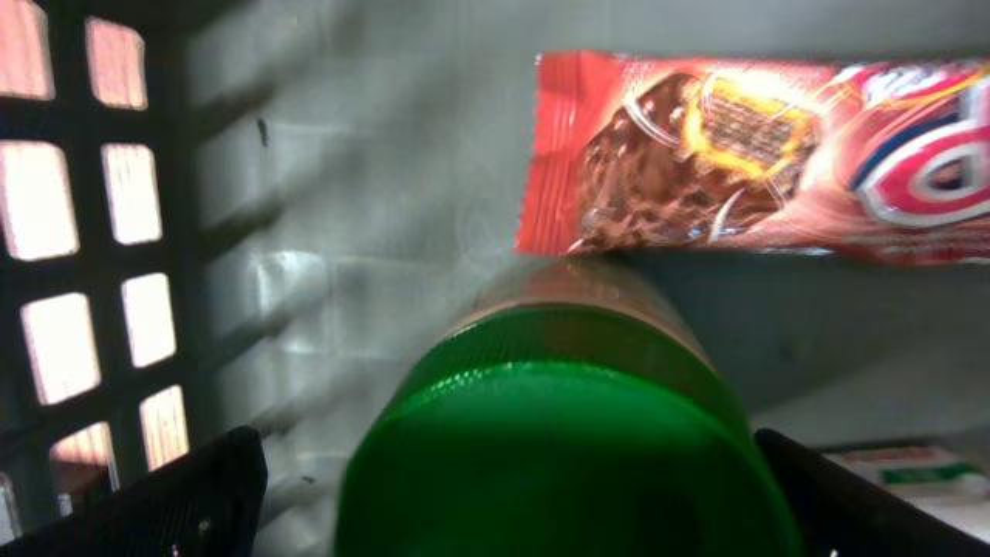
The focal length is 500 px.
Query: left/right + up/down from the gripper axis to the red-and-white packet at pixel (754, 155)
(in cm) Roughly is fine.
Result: right 6 cm, up 5 cm
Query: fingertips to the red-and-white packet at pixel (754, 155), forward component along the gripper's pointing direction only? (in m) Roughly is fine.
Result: 0.04 m
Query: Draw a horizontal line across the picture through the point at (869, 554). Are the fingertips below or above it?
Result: above
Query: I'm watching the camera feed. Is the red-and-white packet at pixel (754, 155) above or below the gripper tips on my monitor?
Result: above
